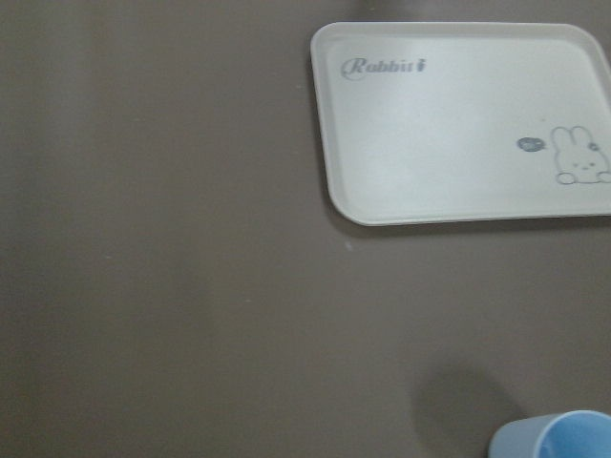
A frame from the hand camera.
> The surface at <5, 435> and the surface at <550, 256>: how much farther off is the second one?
9.1 centimetres.
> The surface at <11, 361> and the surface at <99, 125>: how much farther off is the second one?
7.6 centimetres.
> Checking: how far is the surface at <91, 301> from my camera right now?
34.1 centimetres.
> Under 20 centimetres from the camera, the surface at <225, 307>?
Nope.
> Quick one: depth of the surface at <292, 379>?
33.6 centimetres.
